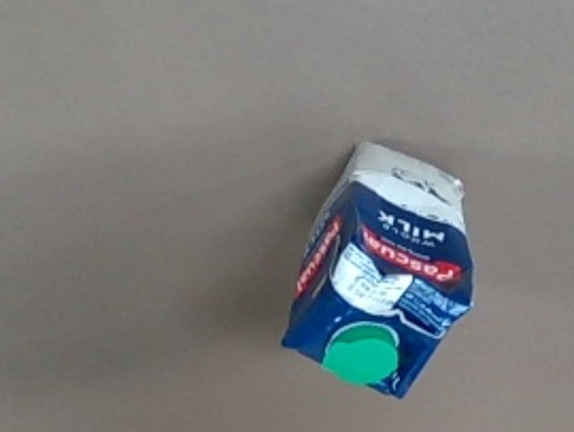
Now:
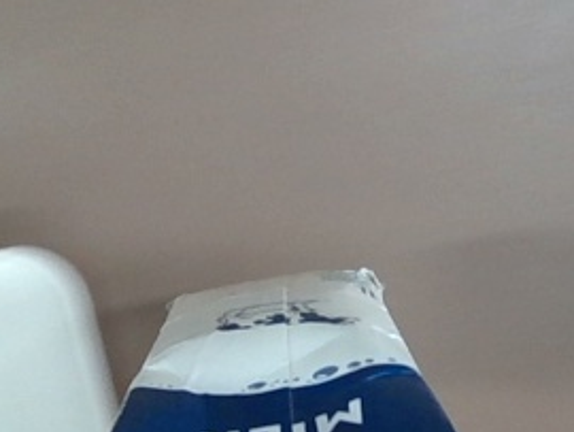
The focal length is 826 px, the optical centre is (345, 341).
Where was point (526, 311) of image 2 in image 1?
[75, 247]
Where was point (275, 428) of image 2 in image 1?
moved
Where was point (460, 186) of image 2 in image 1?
[7, 148]
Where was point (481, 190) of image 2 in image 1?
[25, 152]
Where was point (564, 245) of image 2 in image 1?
[97, 196]
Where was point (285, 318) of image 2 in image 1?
moved
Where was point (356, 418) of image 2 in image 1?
moved
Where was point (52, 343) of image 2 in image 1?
out of view
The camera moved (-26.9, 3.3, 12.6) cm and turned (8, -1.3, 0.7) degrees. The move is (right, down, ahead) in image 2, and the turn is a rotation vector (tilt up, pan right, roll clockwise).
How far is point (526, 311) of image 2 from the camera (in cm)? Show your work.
Same point in image 1: (75, 247)
Lens distortion: small
With the camera's turn undone = (75, 247) rotated by (-8, 1.3, -0.7) degrees = (97, 366)
Parallax in x = 97 - 526 = -429 px
Pixels from centre = 97 - 345 = -248 px
Depth = (focal length * move right - pixels from centre * move ahead) / parallax = (826 * (-26.9) - (-248) * 12.6) / (-429) = (-22219.4 - (-3124.8)) / (-429) = -19094.6 / (-429) = 44.5 cm
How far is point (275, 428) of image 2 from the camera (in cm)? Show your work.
Same point in image 1: it moved, so can't triangulate
Estimated depth ≈ 13.9 cm
